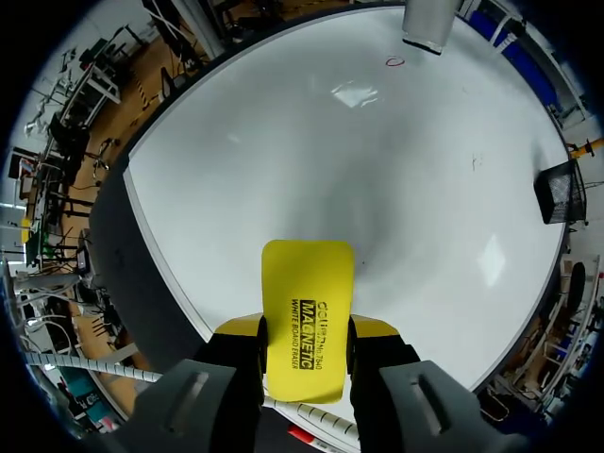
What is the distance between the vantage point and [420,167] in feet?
0.523

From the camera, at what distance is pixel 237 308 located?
0.167 m

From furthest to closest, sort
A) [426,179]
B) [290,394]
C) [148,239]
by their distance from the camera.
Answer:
[148,239], [426,179], [290,394]

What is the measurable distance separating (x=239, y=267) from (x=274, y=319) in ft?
0.278

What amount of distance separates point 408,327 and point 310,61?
30.8 centimetres

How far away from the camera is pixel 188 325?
17.0 centimetres

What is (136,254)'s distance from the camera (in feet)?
0.591

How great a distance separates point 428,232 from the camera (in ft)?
0.512

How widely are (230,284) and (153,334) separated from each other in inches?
6.08

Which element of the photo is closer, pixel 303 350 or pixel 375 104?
pixel 303 350

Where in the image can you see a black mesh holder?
[559, 189]

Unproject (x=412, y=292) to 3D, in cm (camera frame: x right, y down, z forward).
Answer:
(9.5, 5.5, 15.5)

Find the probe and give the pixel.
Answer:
(430, 22)

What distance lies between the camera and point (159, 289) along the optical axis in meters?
0.175

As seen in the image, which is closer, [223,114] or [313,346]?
[313,346]

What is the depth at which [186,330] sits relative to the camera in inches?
6.68

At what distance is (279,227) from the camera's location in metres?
0.167

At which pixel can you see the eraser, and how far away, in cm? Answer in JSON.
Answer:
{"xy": [308, 315], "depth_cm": 9.8}

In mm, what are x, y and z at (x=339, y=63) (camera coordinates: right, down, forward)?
(38, -198, 172)

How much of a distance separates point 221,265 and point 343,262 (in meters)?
0.124
